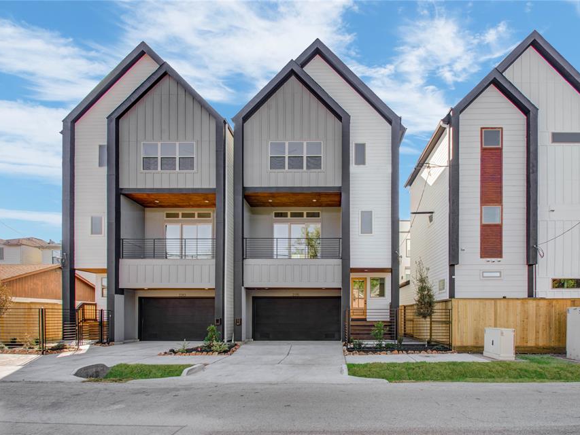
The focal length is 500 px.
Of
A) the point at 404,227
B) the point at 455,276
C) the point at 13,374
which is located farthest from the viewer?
the point at 404,227

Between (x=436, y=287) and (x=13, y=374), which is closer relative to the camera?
(x=13, y=374)

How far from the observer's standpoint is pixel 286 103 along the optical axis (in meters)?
21.8

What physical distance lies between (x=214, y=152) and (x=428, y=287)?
33.9 ft

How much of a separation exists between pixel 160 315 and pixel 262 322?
4759mm

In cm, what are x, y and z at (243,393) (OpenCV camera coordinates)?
(-98, 370, 1063)

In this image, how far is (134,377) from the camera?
512 inches

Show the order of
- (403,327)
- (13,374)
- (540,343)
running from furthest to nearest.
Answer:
1. (403,327)
2. (540,343)
3. (13,374)

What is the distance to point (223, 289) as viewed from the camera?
2074 centimetres

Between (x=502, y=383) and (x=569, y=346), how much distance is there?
587 centimetres

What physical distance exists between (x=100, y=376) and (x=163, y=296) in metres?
10.1

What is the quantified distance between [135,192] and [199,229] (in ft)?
12.2

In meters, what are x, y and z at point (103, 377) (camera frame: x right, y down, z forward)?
(-4.84, 4.17, 13.31)

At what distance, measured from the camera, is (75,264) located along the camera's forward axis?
2214 cm

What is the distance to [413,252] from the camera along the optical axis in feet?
93.9

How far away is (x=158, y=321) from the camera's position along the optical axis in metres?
23.7

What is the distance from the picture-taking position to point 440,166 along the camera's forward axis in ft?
72.3

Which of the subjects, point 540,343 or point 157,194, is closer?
point 540,343

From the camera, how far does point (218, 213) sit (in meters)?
20.8

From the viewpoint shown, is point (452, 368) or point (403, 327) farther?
point (403, 327)

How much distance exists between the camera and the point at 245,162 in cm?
2158

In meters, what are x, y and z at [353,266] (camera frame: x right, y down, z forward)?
(2.68, 2.06, 21.22)

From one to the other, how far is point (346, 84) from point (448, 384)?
14897 mm
